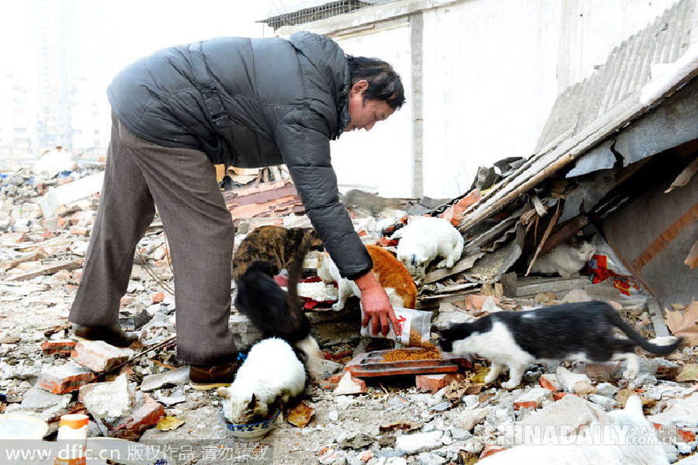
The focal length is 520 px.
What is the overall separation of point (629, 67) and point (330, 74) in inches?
178

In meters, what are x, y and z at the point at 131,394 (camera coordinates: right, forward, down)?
(-1.19, 2.82, 0.89)

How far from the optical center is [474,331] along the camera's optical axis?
10.00ft

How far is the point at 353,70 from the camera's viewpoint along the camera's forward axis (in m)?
2.80

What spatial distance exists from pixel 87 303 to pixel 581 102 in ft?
19.6

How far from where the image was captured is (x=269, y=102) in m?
2.68

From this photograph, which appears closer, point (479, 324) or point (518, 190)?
point (479, 324)

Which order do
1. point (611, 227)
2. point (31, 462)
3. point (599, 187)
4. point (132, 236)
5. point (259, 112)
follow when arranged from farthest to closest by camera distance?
point (611, 227) > point (599, 187) > point (132, 236) > point (259, 112) > point (31, 462)

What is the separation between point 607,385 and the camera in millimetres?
2691

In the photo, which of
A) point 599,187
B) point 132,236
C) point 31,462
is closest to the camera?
point 31,462

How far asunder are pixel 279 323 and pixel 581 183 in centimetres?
267

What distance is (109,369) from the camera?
3.22 m

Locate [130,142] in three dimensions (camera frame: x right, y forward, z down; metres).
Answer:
(-1.21, 2.86, -0.50)

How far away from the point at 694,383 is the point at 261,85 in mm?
2762

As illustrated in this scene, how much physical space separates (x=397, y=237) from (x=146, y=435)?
3194 mm

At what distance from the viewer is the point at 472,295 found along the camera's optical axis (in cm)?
444

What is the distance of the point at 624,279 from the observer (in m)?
4.63

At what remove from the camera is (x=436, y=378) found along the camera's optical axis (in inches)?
120

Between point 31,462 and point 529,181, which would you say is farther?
point 529,181

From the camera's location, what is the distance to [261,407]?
2.70 m

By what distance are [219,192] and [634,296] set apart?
11.6 ft

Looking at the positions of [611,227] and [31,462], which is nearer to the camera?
[31,462]

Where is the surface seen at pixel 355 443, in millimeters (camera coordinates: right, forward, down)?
(30, 2471, 1010)
